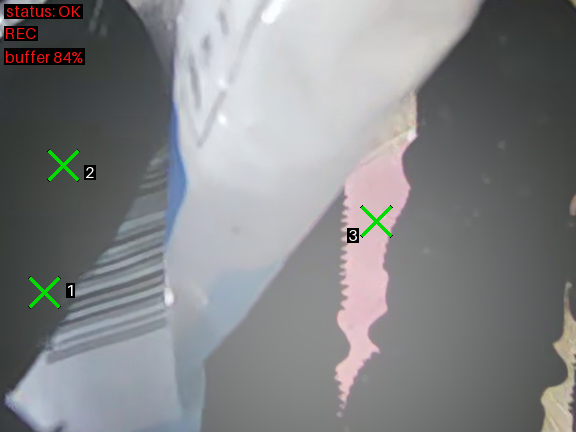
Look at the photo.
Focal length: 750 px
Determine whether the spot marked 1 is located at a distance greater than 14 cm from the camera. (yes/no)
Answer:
No
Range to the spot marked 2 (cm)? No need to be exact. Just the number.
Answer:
7
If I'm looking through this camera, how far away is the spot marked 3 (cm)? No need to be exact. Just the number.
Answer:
23
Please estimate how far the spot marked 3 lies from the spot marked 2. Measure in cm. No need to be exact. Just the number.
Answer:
17
